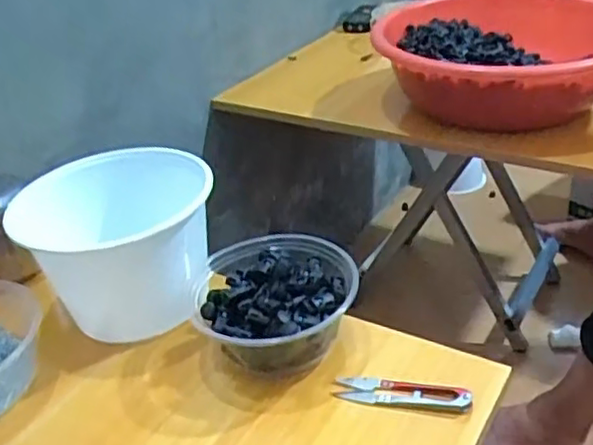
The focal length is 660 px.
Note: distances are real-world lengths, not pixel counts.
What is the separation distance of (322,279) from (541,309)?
0.884 m

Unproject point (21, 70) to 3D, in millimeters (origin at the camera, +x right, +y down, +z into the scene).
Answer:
(-289, -160, 714)

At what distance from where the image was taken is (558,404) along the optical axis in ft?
3.085

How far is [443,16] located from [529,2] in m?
0.135

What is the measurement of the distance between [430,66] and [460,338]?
0.613 metres

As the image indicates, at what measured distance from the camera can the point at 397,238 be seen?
4.193 feet

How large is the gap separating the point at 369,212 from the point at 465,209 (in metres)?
0.269

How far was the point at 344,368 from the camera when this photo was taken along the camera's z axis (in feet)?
1.674

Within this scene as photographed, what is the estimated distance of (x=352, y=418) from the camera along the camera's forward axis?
1.545 feet

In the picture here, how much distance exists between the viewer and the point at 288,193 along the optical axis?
122.3 centimetres

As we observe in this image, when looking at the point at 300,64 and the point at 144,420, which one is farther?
the point at 300,64

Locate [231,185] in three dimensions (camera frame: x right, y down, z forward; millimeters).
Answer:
(-103, -59, 1060)

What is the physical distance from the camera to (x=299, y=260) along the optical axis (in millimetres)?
544

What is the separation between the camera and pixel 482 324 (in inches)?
47.12

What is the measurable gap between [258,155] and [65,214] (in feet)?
2.134

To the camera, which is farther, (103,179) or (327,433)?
(103,179)

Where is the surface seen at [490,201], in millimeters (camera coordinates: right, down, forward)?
(488, -53, 1633)

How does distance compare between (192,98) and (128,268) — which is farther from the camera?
(192,98)

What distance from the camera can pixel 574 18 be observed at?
0.946 m

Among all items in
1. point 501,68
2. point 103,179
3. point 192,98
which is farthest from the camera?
point 192,98

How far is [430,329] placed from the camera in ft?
4.002

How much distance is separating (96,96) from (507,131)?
1.730ft

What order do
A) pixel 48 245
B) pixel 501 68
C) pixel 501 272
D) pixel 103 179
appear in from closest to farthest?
pixel 48 245
pixel 103 179
pixel 501 68
pixel 501 272
